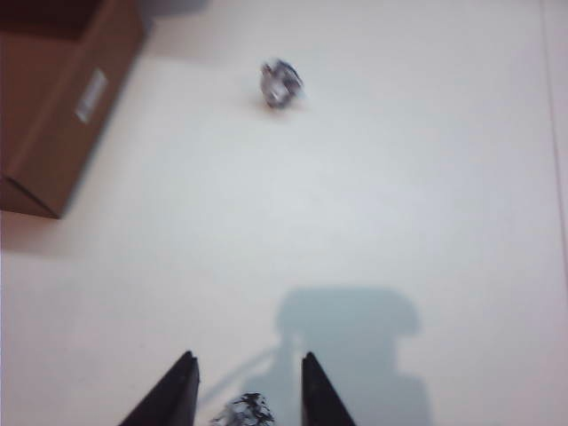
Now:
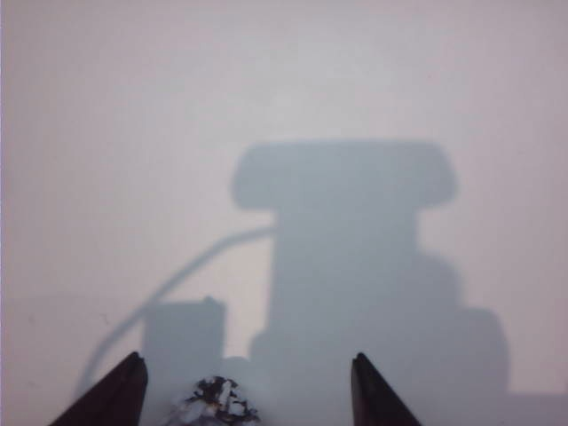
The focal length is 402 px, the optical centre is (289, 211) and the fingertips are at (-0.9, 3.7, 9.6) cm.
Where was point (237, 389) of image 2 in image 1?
[265, 401]
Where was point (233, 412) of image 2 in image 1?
[262, 412]
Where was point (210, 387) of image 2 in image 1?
[251, 395]
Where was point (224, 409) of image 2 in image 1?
[257, 409]
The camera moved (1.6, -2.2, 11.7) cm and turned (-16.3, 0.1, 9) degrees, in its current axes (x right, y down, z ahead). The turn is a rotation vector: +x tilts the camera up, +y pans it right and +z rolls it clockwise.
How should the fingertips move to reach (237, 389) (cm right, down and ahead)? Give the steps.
Match in image 1: (265, 401)
Lens distortion: small
Without the rotation = (265, 401) rotated by (16.3, -0.1, -9) degrees = (285, 276)
Disparity in y = 276 - 389 = -113 px
Pixels from centre = 276 - 211 = 65 px
Depth = (focal length · move down - pixels from centre · move ahead) / disparity = (402 · (-2.2) - 65 · 11.7) / (-113) = (-884.4 - 760.5) / (-113) = -1644.9 / (-113) = 14.6 cm
Right of the camera = (x - centre x) · depth / focal length = (237 - 289) · 14.6 / 402 = -1.9 cm
Down from the camera = (y - centre y) · depth / focal length = (389 - 211) · 14.6 / 402 = 6.5 cm
Offset = (right, down, depth) - fingertips = (-1.9, 6.5, 14.6) - (-0.9, 3.7, 9.6) = (-1.0, 2.8, 5.0) cm
Between the fingers? no
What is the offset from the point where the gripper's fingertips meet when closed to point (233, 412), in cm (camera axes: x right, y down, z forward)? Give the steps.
Match in image 1: (262, 412)
Lens distortion: small
Without the rotation = (262, 412) rotated by (16.3, -0.1, -9) degrees = (284, 286)
Disparity in y = 286 - 412 = -126 px
Pixels from centre = 286 - 211 = 75 px
Depth = (focal length · move down - pixels from centre · move ahead) / disparity = (402 · (-2.2) - 75 · 11.7) / (-126) = (-884.4 - 877.5) / (-126) = -1761.9 / (-126) = 14.0 cm
Right of the camera = (x - centre x) · depth / focal length = (233 - 289) · 14.0 / 402 = -2.0 cm
Down from the camera = (y - centre y) · depth / focal length = (412 - 211) · 14.0 / 402 = 7.0 cm
Offset = (right, down, depth) - fingertips = (-2.0, 7.0, 14.0) - (-0.9, 3.7, 9.6) = (-1.1, 3.3, 4.4) cm
Between the fingers? no
